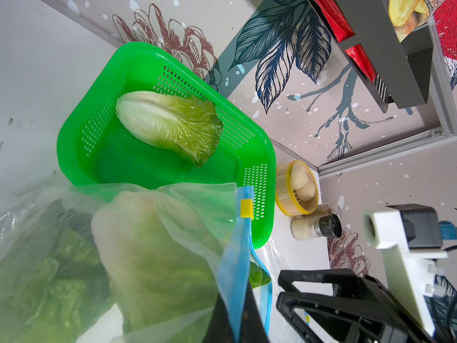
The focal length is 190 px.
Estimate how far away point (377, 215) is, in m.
0.169
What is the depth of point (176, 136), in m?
0.342
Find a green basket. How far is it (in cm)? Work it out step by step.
Position in the image: (100, 154)
Edges: (79, 103), (275, 171)
Apparent size = √((275 - 79)² + (171 - 103)²) = 207 px
True size ≈ 38.5 cm
Distance from the camera = focal length · true size / apparent size = 190 · 38.5 / 207 = 35.3 cm
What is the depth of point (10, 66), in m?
0.282
